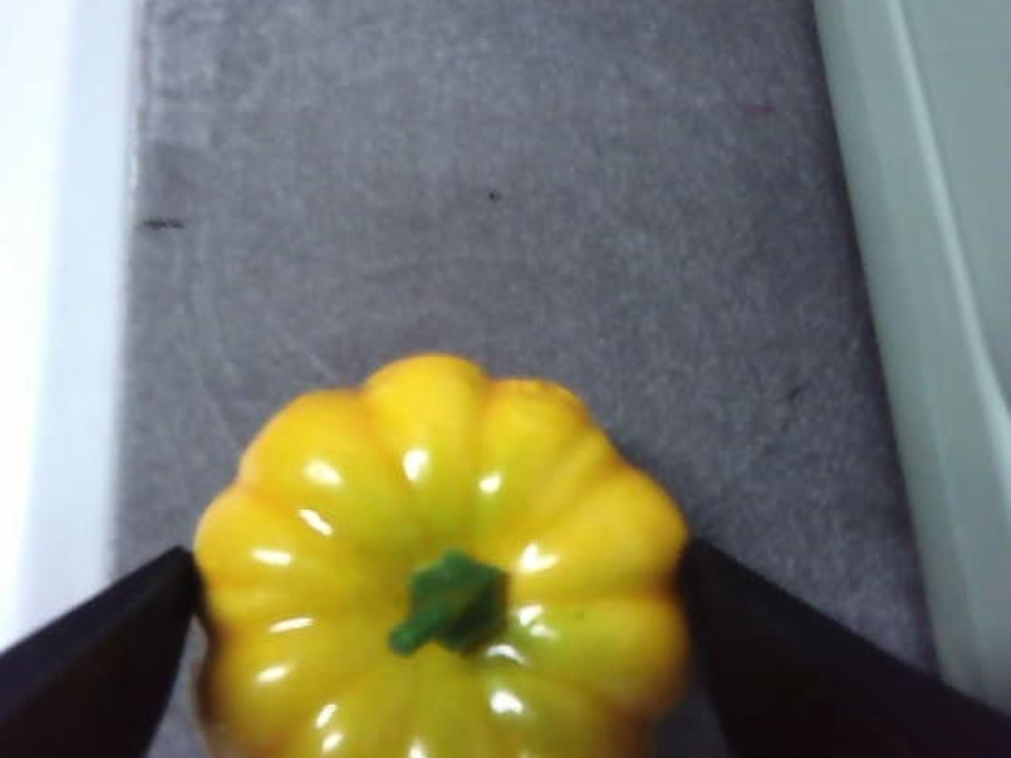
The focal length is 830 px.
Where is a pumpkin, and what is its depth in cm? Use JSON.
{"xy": [445, 655], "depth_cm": 10.5}
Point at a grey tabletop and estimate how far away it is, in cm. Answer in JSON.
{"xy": [533, 212], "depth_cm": 18.8}
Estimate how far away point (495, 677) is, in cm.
10.5
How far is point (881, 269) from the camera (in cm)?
14.5
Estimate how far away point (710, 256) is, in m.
0.184
